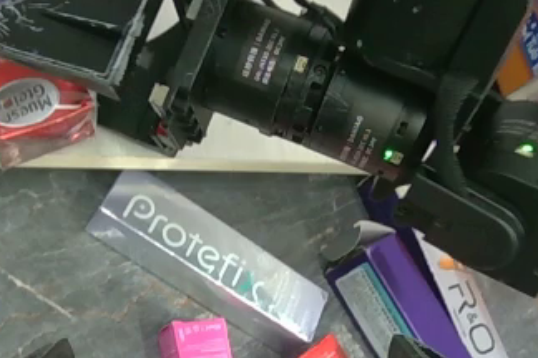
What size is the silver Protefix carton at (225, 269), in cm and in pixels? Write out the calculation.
Physical size: about 16.7 cm
Opposite edges: (108, 195), (315, 326)
Size in the image = sqrt((315 - 108)^2 + (326 - 195)^2) = 245 px
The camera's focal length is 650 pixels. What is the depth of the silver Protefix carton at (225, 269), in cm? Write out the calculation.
Distance from the camera = focal length * physical size / size in the image = 650 * 16.7 / 245 = 44.3 cm
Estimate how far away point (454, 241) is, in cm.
29.1
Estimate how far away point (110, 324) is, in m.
0.423
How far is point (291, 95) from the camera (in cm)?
30.1
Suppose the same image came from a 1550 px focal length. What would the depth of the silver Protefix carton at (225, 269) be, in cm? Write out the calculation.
Distance from the camera = focal length * physical size / size in the image = 1550 * 16.7 / 245 = 105.7 cm
